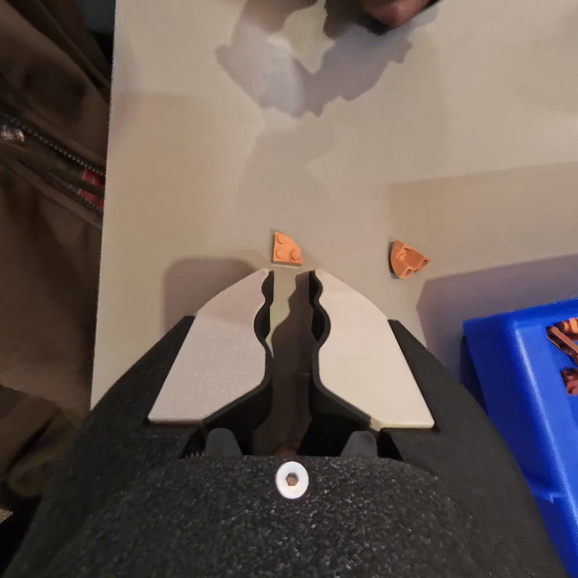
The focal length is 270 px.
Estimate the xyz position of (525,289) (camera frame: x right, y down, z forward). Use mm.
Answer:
(143, 0, 161)

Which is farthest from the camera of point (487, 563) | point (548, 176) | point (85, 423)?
point (548, 176)

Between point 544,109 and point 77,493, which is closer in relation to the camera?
point 77,493

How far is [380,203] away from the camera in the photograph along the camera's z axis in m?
0.163

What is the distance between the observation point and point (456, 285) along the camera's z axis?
0.158 metres

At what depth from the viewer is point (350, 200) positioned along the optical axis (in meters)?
0.162

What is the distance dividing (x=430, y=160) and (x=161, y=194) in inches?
6.47

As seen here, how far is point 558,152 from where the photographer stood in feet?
0.595

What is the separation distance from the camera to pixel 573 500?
0.092 meters

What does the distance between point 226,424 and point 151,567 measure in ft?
0.091

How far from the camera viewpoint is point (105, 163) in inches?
6.56

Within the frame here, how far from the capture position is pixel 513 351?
0.336 ft

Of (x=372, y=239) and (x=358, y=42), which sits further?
(x=358, y=42)

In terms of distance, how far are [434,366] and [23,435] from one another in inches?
10.21

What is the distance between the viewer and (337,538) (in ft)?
0.141

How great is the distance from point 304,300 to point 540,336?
0.326 feet

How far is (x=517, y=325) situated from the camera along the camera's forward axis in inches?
3.98

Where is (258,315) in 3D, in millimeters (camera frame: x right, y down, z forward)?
(-10, 9, 97)

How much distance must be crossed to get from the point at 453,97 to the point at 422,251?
0.371 ft

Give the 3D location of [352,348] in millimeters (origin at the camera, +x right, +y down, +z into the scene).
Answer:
(20, 18, 83)

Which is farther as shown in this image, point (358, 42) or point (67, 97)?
point (358, 42)

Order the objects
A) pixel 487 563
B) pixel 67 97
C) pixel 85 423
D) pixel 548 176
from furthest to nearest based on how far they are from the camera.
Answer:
pixel 548 176 > pixel 67 97 > pixel 85 423 > pixel 487 563

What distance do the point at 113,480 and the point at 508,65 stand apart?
0.305 meters
